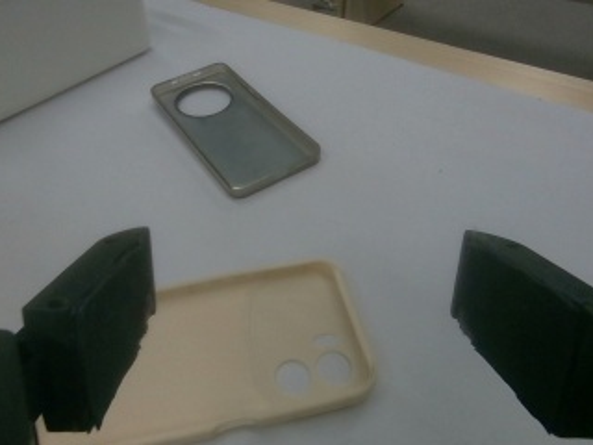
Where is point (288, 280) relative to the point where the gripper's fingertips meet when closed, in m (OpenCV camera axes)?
(-0.005, 0.027, 0.120)

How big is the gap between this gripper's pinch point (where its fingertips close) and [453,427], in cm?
12.6

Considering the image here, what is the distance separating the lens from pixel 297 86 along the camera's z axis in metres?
0.37

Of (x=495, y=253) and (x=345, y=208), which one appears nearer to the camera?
(x=495, y=253)

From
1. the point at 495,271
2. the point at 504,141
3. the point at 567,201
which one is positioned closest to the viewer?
the point at 495,271

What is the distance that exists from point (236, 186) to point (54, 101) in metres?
0.22

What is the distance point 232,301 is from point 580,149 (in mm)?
266

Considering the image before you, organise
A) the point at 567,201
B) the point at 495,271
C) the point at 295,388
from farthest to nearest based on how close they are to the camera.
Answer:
1. the point at 567,201
2. the point at 295,388
3. the point at 495,271

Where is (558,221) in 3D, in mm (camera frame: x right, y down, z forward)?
(158, -1, 255)

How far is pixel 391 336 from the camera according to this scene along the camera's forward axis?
209 millimetres

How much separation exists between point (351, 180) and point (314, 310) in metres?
0.11

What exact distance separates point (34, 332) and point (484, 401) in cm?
18.8

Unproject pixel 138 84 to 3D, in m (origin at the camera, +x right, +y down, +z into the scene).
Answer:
(-0.156, -0.136, 0.383)

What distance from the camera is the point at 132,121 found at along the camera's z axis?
34.4 cm

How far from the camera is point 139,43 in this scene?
41.4cm

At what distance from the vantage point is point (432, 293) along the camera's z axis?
0.738 ft

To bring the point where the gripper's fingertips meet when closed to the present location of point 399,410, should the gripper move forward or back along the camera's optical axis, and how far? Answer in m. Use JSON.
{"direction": "forward", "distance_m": 0.072}

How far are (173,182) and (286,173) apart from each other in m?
0.08

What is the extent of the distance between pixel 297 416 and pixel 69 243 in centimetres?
18.3

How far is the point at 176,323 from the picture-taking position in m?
0.21

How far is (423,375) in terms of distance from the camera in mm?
195

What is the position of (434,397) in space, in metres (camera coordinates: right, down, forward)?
(0.062, 0.080, 0.188)

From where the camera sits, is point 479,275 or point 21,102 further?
point 21,102

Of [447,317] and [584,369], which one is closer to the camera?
[584,369]

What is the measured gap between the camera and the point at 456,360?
20.0 centimetres

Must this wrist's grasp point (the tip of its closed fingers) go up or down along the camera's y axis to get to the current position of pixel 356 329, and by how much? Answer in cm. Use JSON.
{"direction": "down", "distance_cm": 4.8}

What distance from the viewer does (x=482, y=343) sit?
0.295ft
